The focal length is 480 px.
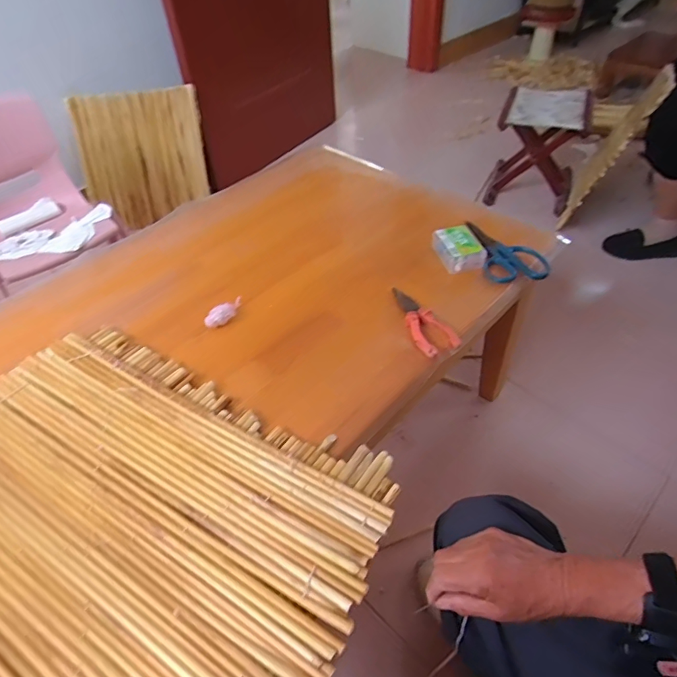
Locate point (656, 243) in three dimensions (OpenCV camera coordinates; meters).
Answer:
(0.787, -0.234, 1.183)

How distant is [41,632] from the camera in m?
0.420

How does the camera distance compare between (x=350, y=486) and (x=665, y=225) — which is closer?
(x=350, y=486)

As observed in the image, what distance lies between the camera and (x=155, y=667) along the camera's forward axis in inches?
15.65

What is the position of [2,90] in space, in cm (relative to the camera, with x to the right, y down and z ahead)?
(-100.4, -74.2, 143.0)

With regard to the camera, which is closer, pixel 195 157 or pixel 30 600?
pixel 30 600

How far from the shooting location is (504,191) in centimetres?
156.4

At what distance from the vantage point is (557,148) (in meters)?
1.418

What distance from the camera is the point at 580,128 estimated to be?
4.231 ft

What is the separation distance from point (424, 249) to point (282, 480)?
450 millimetres

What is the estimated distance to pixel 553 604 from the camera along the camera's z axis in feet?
1.316

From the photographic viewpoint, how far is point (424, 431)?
3.457ft

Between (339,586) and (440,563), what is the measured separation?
0.096 meters

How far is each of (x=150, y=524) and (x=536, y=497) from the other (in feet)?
2.535

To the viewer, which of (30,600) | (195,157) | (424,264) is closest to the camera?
(30,600)

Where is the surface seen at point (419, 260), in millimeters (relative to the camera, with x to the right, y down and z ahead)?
(133, -127, 779)

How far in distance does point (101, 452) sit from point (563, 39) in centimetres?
234.3

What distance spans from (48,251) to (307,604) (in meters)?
1.002

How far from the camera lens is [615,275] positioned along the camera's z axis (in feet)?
4.198

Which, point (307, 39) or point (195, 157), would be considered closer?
point (195, 157)

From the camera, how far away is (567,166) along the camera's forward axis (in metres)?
1.465

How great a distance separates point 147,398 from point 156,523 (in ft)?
0.531

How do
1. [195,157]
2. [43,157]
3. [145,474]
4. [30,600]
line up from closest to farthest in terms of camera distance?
1. [30,600]
2. [145,474]
3. [43,157]
4. [195,157]
